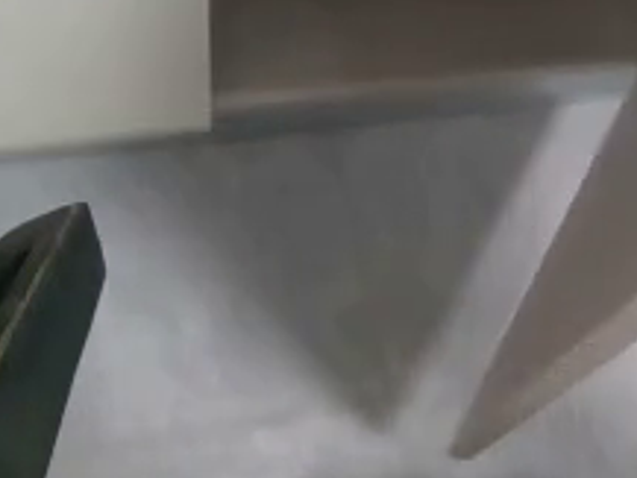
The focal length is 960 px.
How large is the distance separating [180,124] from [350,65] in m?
0.15

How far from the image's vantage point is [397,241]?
2.696ft

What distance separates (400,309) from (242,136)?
20.0 centimetres

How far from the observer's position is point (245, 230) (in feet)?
2.65

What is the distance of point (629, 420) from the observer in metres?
0.81

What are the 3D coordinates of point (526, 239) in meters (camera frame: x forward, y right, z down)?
(0.840, 0.186, 0.000)

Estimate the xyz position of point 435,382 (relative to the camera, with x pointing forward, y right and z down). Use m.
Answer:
(0.794, 0.099, 0.121)

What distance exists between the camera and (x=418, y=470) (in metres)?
0.77

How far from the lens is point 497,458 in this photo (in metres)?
0.78

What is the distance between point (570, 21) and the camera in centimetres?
80.4

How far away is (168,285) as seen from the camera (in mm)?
788

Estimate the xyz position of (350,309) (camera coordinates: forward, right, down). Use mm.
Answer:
(802, 28, 59)

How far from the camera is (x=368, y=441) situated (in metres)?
0.77

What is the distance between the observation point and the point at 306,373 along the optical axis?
784mm

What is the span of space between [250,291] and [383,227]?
0.415 feet

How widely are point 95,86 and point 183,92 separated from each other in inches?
2.30
